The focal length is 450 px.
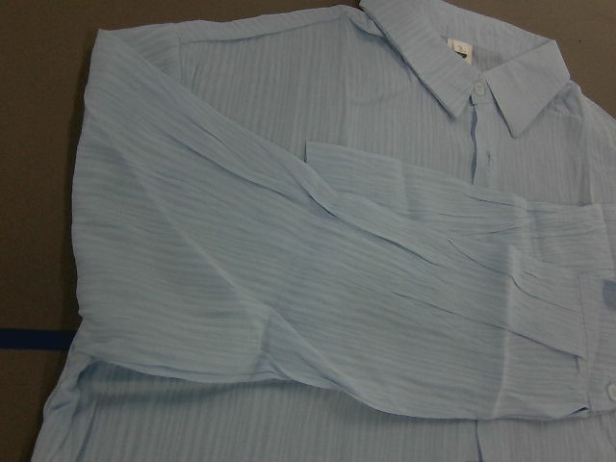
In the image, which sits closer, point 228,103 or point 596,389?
point 228,103

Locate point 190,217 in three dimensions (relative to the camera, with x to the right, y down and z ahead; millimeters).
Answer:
(-72, -10, 271)

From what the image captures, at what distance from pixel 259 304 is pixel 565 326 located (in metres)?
0.250

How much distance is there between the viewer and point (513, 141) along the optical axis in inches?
15.51

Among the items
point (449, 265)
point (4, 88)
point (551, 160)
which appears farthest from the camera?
point (551, 160)

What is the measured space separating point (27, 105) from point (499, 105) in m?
0.360

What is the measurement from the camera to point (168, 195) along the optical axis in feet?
0.887

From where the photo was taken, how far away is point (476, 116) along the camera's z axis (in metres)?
0.382

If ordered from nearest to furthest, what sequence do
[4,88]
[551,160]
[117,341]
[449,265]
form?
[117,341]
[4,88]
[449,265]
[551,160]

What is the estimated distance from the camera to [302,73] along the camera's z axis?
32.9cm

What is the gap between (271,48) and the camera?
32.5cm

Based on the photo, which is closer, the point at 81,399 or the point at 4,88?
the point at 81,399

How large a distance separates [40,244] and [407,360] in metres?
0.230

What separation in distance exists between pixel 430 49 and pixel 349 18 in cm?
7.6

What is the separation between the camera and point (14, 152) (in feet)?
0.808

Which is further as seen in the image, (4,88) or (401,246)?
(401,246)

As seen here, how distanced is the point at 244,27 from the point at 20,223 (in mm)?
198

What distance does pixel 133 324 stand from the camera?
23.1cm

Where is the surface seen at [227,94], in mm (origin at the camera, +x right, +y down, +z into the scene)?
(-55, -94, 303)

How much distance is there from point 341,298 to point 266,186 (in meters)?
0.088

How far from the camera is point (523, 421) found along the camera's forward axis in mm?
321

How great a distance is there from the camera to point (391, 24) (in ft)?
1.222

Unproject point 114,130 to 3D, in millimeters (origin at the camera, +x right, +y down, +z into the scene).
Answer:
(-116, -62, 267)
